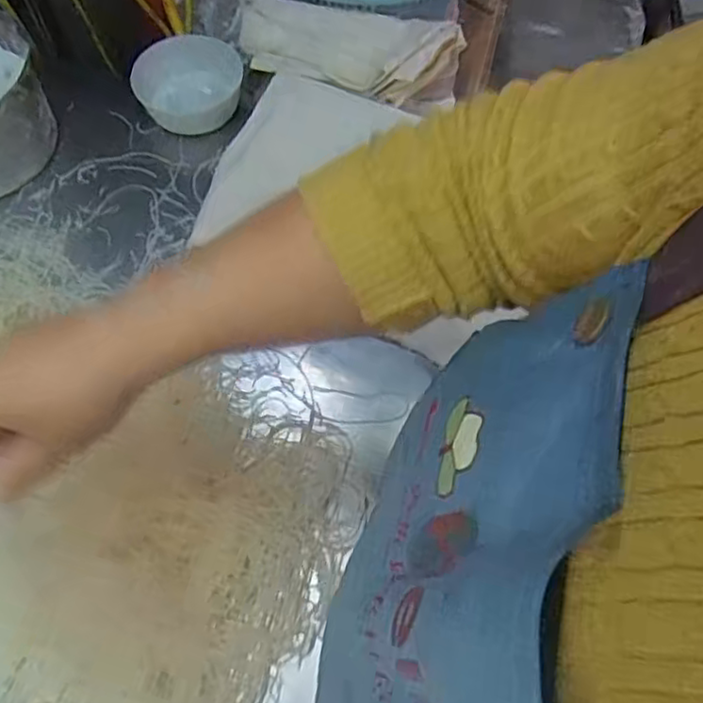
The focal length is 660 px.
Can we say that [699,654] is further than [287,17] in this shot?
No

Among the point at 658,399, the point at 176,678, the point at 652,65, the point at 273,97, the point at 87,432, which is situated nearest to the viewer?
the point at 658,399

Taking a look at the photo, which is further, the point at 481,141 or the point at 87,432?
the point at 87,432

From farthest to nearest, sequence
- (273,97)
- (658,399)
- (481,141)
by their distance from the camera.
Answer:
(273,97) > (481,141) > (658,399)

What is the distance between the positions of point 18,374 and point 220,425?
256 mm

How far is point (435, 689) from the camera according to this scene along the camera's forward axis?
0.210 m

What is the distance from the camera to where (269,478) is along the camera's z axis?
0.551 m

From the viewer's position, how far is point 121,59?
112.2 cm

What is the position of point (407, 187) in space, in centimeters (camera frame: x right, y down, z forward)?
(2.6, -7.7, 29.7)

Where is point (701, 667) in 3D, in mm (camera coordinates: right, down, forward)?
(74, 65, 148)

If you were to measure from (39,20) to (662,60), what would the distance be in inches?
43.28

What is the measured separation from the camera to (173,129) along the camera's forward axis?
2.285 feet

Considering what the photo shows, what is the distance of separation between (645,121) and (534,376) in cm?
9.4

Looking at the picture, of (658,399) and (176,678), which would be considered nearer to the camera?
(658,399)

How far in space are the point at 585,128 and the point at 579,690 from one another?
0.181 meters

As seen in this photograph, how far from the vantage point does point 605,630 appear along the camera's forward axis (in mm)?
170

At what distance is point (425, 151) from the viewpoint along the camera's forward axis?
0.980 ft

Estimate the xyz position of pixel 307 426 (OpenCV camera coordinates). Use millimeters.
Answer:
(-38, 61, 577)

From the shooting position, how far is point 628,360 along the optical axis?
18.6cm

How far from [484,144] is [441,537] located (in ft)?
0.549

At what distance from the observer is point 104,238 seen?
0.648 m

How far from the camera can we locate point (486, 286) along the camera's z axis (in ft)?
1.054

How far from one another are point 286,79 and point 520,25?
51.2cm
